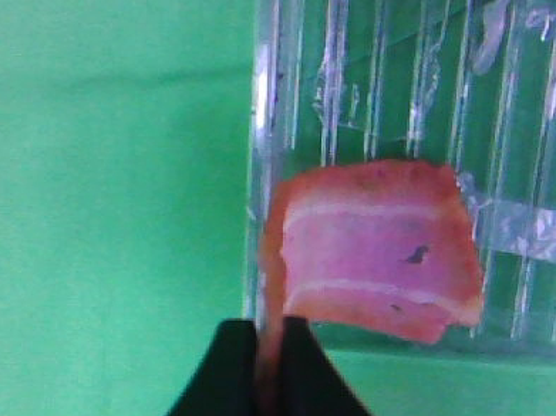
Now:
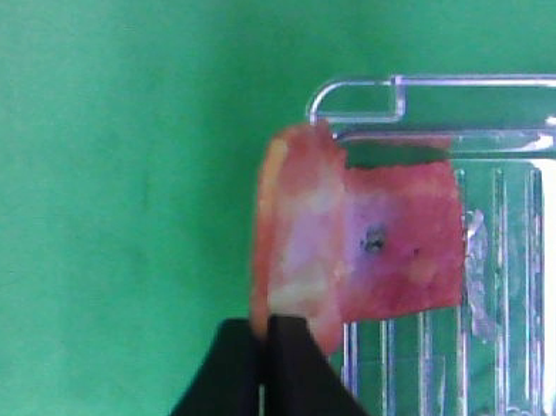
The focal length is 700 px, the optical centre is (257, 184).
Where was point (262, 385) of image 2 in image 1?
on the gripper
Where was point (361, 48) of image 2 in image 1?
out of view
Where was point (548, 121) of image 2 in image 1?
out of view
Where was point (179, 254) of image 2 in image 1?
out of view
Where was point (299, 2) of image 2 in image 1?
out of view
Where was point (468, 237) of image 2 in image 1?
out of view
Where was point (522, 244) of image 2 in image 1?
out of view
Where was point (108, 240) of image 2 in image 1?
out of view
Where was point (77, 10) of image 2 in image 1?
out of view
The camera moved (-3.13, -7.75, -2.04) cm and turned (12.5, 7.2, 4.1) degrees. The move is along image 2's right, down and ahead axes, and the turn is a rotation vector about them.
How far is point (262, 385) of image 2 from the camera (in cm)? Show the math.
Same point in image 1: it moves with the camera, so can't triangulate
Estimated depth ≈ 10.2 cm
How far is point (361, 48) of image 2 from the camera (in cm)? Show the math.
Same point in image 1: out of view, so can't triangulate
Estimated depth ≈ 20.3 cm
